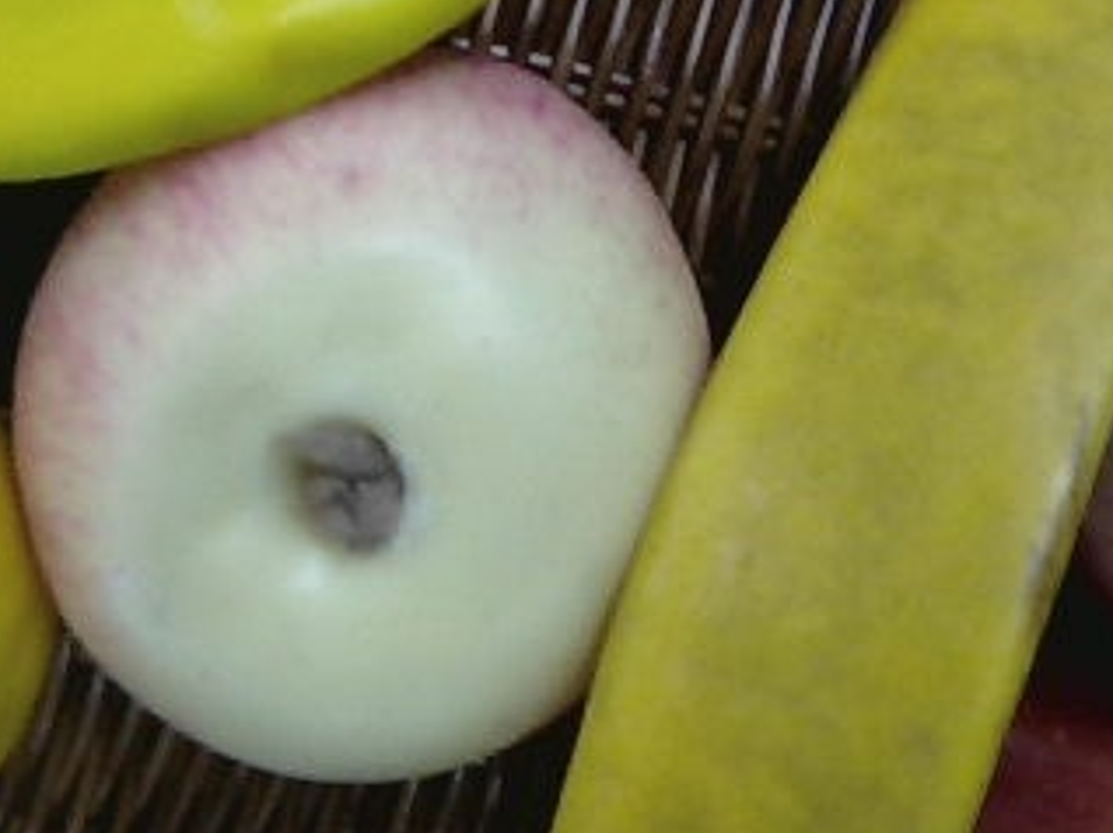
Looking at the red-and-cream apple near (358, 369), how wide is it?
1. 126 millimetres
2. 72 millimetres
-> 2
How far does the camera sit from the red-and-cream apple near (358, 369)?
1. 331 millimetres
2. 152 millimetres
-> 2
